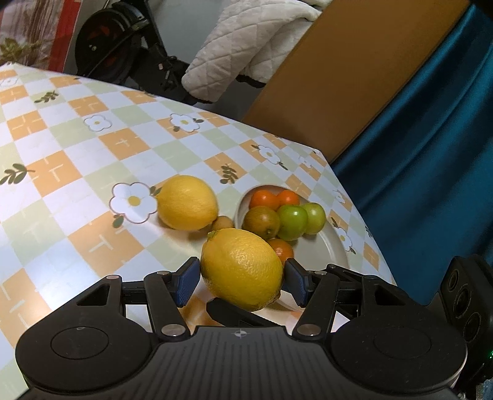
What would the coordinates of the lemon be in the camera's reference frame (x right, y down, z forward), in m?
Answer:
(0.001, 0.038, 0.138)
